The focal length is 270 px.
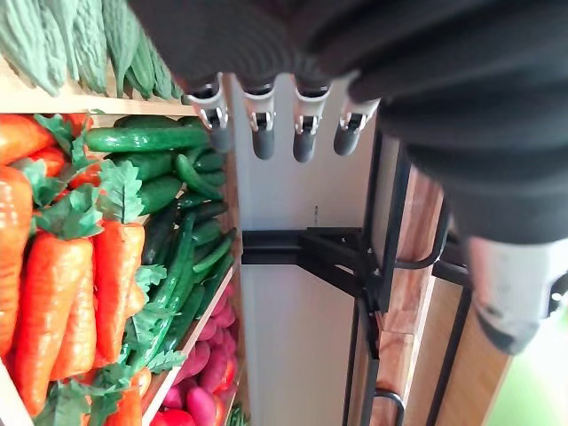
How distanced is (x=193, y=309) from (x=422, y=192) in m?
0.440

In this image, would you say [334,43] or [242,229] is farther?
[242,229]

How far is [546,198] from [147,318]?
1.299ft

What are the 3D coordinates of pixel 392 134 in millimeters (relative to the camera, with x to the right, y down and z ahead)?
(28, -24, 73)

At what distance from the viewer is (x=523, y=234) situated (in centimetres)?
6.2

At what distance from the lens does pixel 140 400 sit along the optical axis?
1.082 feet

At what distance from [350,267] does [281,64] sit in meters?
0.619

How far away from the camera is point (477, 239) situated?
0.071m

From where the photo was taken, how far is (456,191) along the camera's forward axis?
0.068 m

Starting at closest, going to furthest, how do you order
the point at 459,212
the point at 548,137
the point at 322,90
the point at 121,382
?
the point at 548,137
the point at 459,212
the point at 322,90
the point at 121,382

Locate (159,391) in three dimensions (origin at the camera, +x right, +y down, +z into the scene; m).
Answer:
(-0.182, 0.235, 0.370)

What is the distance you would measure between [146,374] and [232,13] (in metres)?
0.409

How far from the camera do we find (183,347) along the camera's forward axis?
445mm

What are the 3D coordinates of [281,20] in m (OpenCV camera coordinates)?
(-0.002, -0.045, 0.060)

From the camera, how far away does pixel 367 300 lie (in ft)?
1.727

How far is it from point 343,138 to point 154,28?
12.4 cm

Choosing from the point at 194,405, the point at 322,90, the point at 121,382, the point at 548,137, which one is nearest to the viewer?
the point at 548,137

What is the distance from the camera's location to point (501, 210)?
0.063 m

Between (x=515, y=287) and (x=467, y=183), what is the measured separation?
31 mm

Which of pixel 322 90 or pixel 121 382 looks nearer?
pixel 322 90

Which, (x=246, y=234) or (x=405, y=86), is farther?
(x=246, y=234)

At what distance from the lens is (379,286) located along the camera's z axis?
476mm

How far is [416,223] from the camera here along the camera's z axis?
42.1 cm
